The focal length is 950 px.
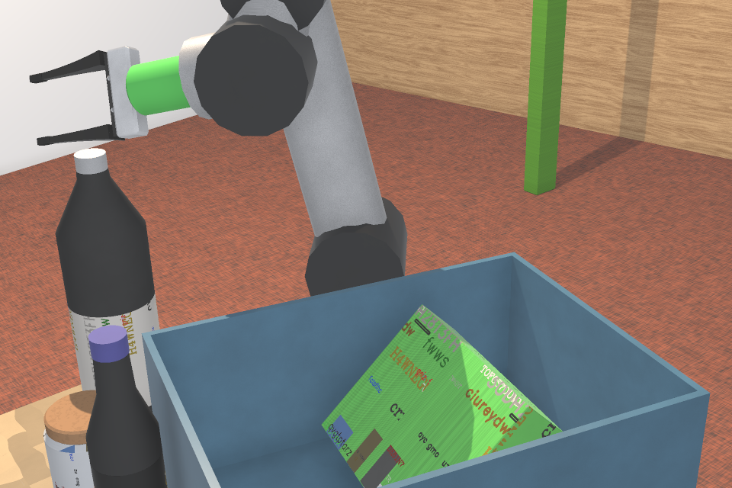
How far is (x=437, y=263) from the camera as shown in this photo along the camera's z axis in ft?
9.48

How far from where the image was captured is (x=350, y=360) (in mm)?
982

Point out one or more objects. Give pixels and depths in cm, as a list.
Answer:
- box [429, 407]: 87.3 cm

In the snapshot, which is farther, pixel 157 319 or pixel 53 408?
pixel 157 319

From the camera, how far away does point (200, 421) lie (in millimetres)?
937

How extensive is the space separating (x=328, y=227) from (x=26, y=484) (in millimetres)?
406

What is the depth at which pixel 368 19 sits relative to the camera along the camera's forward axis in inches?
181.42

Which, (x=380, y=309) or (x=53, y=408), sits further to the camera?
(x=380, y=309)

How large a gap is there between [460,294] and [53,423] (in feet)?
1.39

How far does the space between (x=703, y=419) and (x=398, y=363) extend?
0.952 feet

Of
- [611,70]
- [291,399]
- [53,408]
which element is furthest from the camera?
[611,70]

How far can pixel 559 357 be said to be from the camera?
0.97 metres

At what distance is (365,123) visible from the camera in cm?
417.7

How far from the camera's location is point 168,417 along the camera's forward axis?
32.30 inches

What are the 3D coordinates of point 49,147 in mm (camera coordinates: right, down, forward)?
(-1264, -386, 3819)

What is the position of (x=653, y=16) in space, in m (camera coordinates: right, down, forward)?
(1.105, -0.876, 3.676)

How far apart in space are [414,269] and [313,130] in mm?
1876

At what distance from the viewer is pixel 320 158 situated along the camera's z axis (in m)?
1.01
